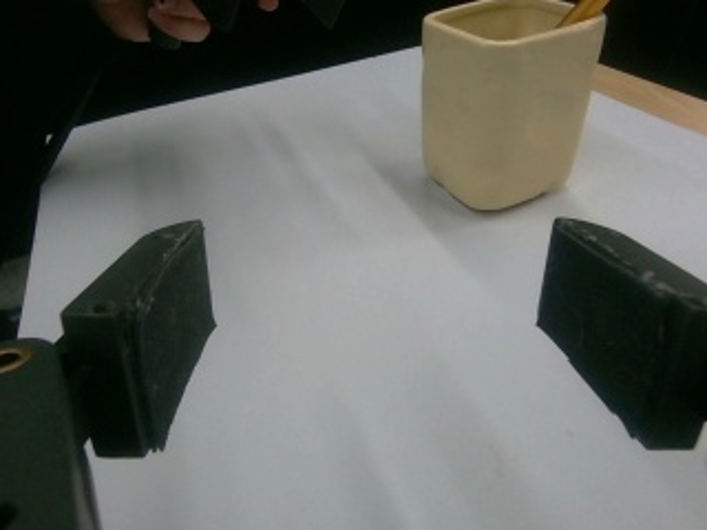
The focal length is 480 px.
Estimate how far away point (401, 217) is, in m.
0.329
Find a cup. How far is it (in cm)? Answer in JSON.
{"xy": [509, 65], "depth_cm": 25.0}
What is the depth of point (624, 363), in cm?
8.0
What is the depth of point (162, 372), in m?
0.081
